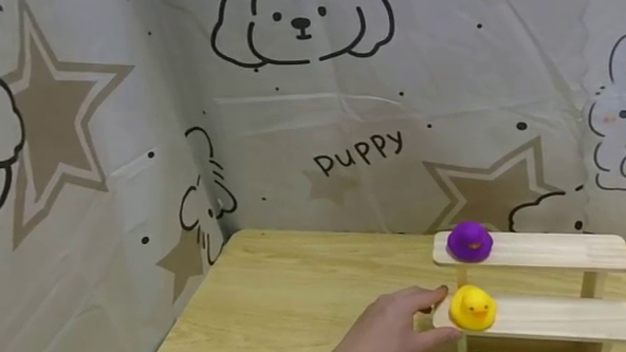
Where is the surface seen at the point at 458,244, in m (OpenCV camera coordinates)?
(0.151, 0.079, 0.531)

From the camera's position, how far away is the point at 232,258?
845 millimetres

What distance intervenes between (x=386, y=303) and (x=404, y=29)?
35.4 centimetres

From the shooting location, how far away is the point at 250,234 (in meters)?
0.892

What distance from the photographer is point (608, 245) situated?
0.519m

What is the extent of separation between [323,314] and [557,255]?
32.9 centimetres

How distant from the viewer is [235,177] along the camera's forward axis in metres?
0.847

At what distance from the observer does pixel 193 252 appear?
0.766 m

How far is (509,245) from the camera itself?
54.4 centimetres

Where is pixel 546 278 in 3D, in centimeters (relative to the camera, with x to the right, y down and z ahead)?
(31.0, 15.2, 66.9)

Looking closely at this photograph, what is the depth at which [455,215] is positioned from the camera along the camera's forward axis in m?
0.765

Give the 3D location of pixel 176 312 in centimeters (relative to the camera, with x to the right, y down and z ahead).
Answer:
(-18.2, 20.4, 75.5)

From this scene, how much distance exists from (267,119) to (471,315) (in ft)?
1.355

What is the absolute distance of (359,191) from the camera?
2.606ft

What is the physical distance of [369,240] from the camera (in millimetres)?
825
